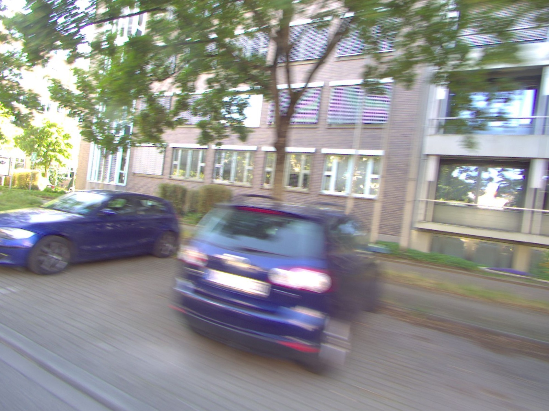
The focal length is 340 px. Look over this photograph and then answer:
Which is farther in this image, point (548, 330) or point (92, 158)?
point (92, 158)

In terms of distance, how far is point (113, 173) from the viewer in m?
25.2

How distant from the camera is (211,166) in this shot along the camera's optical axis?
873 inches

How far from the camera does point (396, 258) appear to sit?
450 inches

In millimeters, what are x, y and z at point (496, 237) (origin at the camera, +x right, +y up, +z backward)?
(8980, -1277, -14007)

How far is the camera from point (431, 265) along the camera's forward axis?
10.8 meters

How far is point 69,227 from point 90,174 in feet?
79.9

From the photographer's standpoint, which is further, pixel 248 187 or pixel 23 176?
pixel 23 176

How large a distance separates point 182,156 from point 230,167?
171 inches

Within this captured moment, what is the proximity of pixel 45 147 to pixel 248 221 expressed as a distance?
133 ft

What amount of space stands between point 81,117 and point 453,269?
1380 cm

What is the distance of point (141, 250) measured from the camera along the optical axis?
692 cm

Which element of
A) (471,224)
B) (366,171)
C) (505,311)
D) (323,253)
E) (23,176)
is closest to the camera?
(323,253)

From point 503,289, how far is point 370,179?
10.6 m

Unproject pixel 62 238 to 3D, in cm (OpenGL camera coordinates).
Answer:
(-362, -54, -564)

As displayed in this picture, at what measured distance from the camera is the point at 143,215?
310 inches

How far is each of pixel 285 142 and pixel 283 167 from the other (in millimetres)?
649

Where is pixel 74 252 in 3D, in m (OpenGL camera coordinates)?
(-3.36, -0.76, -5.56)

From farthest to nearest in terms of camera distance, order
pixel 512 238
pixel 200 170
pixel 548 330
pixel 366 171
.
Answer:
pixel 200 170 > pixel 366 171 > pixel 512 238 > pixel 548 330

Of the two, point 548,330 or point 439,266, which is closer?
point 548,330

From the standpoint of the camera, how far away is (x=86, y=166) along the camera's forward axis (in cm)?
2809

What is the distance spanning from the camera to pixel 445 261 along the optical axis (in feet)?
36.0

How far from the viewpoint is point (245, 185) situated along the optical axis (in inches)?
828
